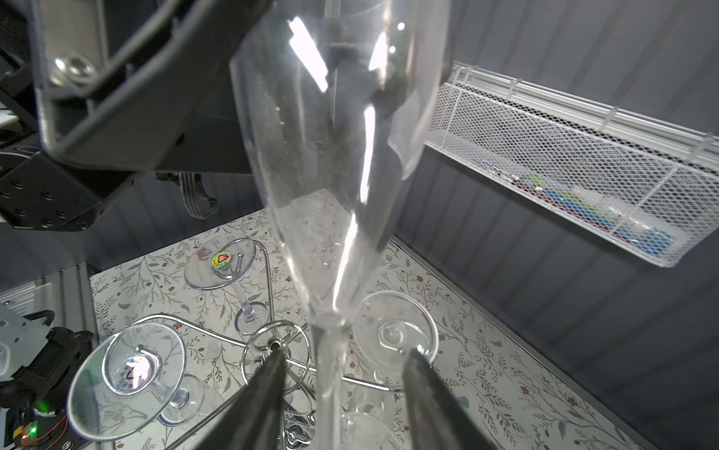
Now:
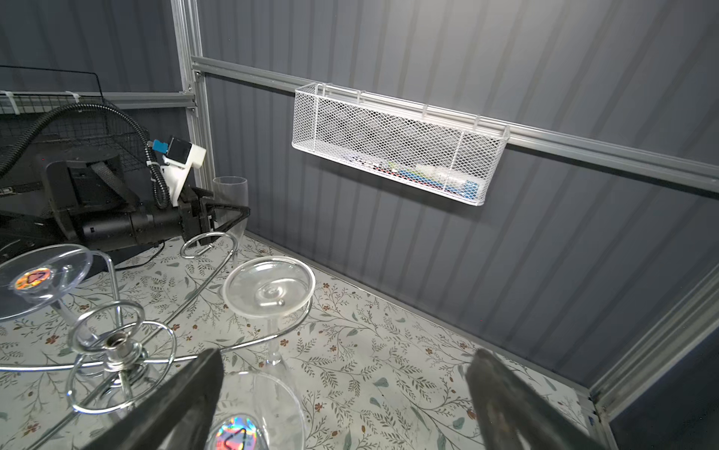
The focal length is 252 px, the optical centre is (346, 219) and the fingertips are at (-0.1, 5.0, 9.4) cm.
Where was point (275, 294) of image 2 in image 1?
[396, 340]
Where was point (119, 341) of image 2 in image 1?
[275, 344]
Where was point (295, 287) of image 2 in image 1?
[416, 336]
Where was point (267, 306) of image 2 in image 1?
[387, 350]
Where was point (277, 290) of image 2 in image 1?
[398, 335]
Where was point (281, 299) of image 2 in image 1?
[402, 348]
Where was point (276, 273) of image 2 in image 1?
[399, 313]
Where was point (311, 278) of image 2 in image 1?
[432, 332]
